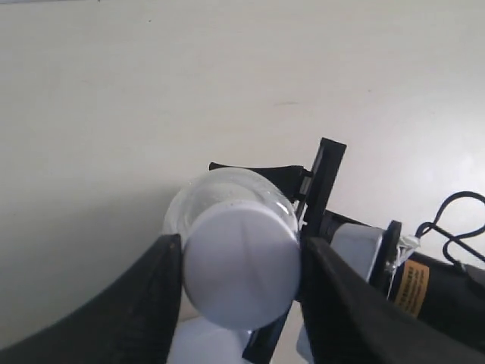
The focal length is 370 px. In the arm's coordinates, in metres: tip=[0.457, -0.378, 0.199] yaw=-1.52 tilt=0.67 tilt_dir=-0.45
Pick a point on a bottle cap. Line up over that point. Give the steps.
Bottle cap: pixel (241, 265)
Going straight down, the gripper lands at: (151, 254)
Error right in the image ≈ -0.008 m, after correcting for the viewing angle (in raw pixels, the point is right of the landing spot)
Error up in the image ≈ 0.001 m
Image right, in the arm's axes = (cos(yaw), sin(yaw)) = (cos(-1.52), sin(-1.52)) = (0.051, -0.999)
Image up, in the arm's axes = (-sin(yaw), cos(yaw)) = (0.999, 0.051)
Move = error right · image right + error up · image up = -0.008 · (0.051, -0.999) + 0.001 · (0.999, 0.051) = (0.001, 0.008) m
Goal = tip + move = (0.457, -0.378) + (0.001, 0.008) = (0.458, -0.370) m
Distance to move = √(0.001² + 0.008²) = 0.008 m
Lined up already (within 0.02 m)? 0.008 < 0.02, so yes
